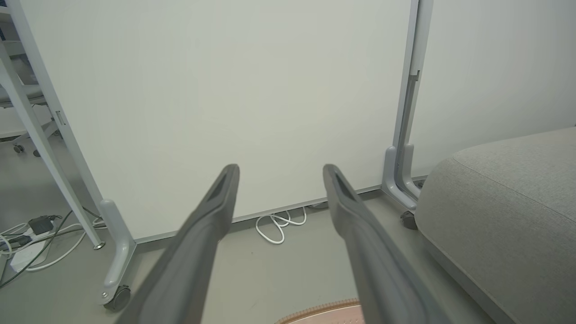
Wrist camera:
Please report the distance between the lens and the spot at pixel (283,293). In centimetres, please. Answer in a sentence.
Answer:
Judging by eye, the spot at pixel (283,293) is 60 centimeters from the camera.
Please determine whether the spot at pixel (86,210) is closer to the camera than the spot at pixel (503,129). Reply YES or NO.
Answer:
YES
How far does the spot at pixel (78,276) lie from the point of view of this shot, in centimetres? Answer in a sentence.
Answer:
Along the camera's viewing axis, the spot at pixel (78,276) is 68 centimeters out.
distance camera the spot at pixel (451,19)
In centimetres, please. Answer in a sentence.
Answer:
The spot at pixel (451,19) has a depth from the camera of 67 centimeters.
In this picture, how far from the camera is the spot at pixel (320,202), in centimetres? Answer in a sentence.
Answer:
Looking through the camera, the spot at pixel (320,202) is about 84 centimeters away.
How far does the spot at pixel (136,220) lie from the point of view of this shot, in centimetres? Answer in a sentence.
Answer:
From where the picture was taken, the spot at pixel (136,220) is about 68 centimeters away.
